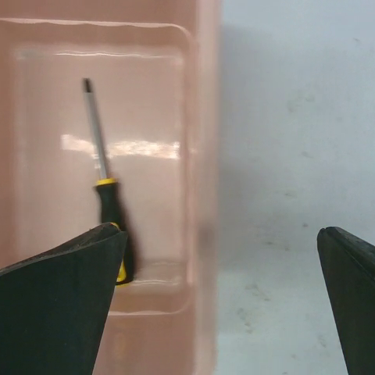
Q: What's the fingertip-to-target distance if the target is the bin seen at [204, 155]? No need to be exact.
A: It measures 0.06 metres.
